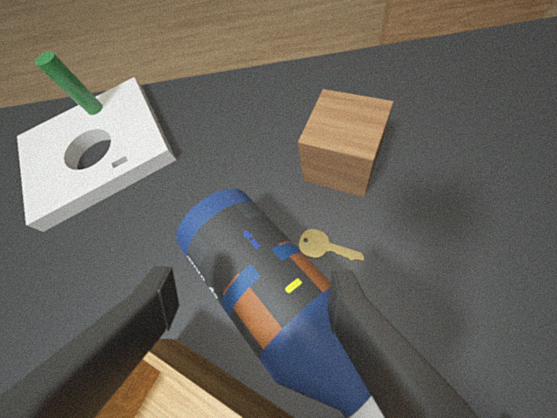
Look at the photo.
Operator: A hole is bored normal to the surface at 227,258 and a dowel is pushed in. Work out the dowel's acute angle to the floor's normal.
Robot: 14°
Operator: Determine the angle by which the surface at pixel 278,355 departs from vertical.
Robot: 54°
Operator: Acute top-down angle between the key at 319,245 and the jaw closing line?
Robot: 21°
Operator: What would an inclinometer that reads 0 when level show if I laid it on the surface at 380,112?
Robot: 0°
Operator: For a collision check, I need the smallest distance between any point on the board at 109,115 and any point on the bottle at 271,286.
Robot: 0.10 metres
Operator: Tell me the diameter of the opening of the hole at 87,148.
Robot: 0.05 metres
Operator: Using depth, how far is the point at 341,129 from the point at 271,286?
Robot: 0.12 metres
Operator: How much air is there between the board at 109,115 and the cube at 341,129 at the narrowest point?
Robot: 0.13 metres
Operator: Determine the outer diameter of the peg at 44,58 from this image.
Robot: 0.02 metres
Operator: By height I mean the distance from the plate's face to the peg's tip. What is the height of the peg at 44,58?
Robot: 0.06 metres
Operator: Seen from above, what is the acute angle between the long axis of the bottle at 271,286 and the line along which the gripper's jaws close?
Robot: 49°
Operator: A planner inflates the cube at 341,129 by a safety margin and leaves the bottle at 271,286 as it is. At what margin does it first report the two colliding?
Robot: 0.05 metres
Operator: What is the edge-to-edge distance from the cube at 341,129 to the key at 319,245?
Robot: 0.04 metres
